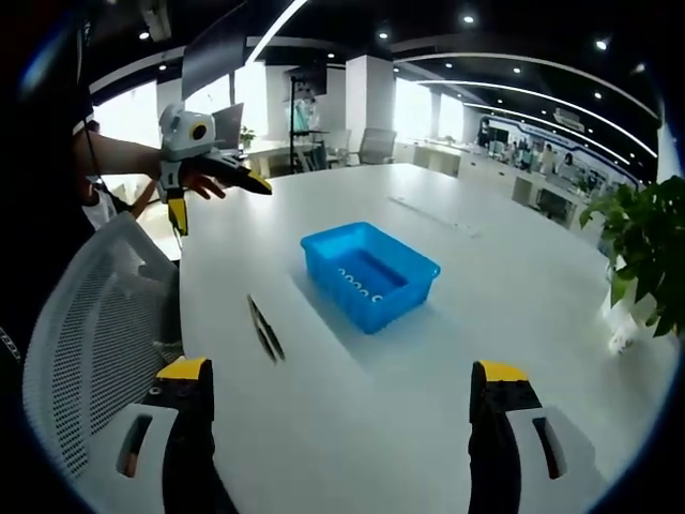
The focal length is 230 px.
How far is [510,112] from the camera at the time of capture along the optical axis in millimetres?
3495

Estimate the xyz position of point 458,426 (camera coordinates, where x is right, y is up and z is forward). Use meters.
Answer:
(0.105, -0.153, 0.148)

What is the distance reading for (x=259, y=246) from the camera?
40.9cm

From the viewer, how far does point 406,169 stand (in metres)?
1.080

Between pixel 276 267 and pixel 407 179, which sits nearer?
pixel 276 267

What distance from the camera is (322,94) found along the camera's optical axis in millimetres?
1518

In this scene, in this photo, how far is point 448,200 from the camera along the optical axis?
2.215 feet

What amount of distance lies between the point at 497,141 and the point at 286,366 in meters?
5.103

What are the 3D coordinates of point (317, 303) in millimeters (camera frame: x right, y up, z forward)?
(-36, -54, 291)

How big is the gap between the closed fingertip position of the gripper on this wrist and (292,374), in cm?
10.9

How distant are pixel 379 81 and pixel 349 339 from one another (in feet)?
14.947

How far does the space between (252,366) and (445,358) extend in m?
0.209

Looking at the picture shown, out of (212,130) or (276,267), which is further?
(276,267)

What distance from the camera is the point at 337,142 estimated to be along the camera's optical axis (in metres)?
3.263

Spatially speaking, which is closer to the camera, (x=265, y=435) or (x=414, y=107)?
(x=265, y=435)

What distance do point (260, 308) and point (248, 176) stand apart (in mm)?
181

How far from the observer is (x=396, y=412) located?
0.556 feet

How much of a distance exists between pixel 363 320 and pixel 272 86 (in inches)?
164.27

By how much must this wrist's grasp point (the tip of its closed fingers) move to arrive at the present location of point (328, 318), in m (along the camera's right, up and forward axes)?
(-0.025, -0.007, 0.143)

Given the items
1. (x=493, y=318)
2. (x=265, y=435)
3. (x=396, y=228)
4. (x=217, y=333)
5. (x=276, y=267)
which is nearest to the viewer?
(x=265, y=435)

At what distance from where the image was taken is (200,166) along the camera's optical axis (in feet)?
0.851

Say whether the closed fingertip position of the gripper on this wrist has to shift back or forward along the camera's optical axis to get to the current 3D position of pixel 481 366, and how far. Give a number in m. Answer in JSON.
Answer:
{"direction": "back", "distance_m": 0.037}

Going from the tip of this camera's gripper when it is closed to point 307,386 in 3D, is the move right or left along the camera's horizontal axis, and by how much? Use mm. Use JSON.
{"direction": "left", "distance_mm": 40}

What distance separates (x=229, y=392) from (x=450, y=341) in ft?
0.815

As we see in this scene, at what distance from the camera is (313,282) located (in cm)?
32.6

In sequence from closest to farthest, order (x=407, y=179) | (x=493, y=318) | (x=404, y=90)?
(x=493, y=318)
(x=407, y=179)
(x=404, y=90)

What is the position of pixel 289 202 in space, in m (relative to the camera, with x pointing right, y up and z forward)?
(-0.158, 0.167, 0.614)
